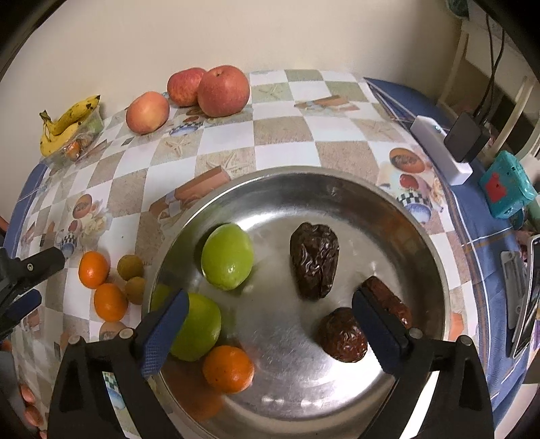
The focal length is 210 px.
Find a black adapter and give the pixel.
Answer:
[464, 135]

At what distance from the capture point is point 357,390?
118mm

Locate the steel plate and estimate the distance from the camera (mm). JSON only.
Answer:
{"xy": [304, 176], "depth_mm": 167}

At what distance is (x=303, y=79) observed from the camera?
293 mm

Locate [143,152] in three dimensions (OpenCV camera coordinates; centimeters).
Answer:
(-17.3, -11.0, 23.4)

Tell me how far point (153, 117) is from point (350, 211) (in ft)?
0.960

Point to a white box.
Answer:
[439,149]

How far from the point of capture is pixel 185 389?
4.32 inches

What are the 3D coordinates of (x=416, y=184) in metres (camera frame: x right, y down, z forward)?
(0.166, -0.053, 0.185)

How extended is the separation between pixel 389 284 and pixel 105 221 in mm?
314

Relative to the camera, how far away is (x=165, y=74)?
0.963ft

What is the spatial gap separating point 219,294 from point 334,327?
0.299 feet

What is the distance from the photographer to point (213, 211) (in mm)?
162

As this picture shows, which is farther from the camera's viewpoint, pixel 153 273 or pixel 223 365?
pixel 153 273

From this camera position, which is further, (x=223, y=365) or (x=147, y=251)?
(x=147, y=251)

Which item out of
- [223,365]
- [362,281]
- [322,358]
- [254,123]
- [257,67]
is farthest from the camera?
[257,67]

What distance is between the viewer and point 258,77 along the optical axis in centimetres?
30.5

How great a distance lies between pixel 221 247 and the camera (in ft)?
0.465

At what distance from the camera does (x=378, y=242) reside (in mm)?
163

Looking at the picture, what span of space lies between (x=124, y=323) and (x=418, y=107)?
0.569 m
